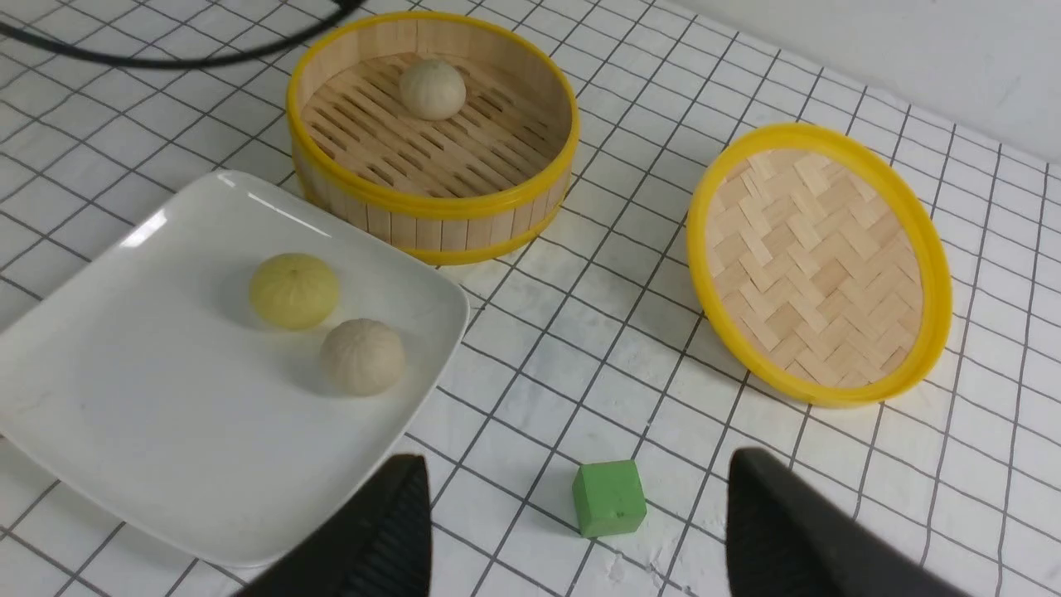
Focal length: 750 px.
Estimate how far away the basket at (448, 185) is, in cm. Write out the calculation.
Actual size ≈ 22.9 cm
Edge pixels: (299, 62), (564, 195)
Size in pixels = √((564 - 299)² + (195 - 62)²) = 297 px
Distance from the camera = focal length · actual size / size in pixels = 750 · 22.9 / 297 = 57.8 cm
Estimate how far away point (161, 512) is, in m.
0.43
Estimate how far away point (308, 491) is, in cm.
45.2
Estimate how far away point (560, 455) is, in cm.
49.4
